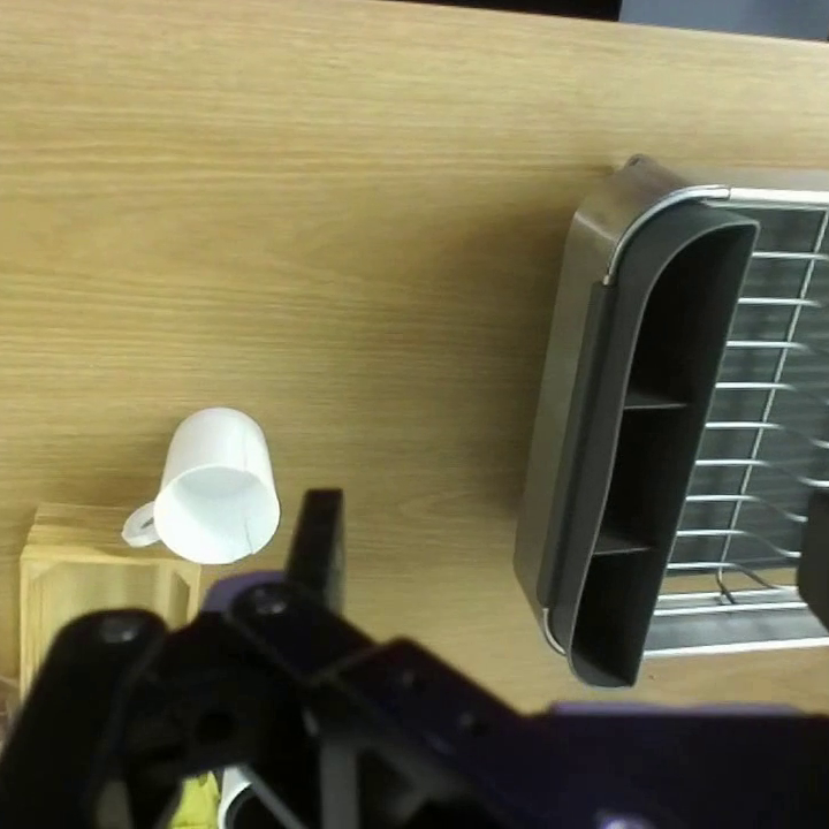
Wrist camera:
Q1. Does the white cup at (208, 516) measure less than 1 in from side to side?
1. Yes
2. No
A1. 2.

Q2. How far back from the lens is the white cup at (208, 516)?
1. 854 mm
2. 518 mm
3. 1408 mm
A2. 2.

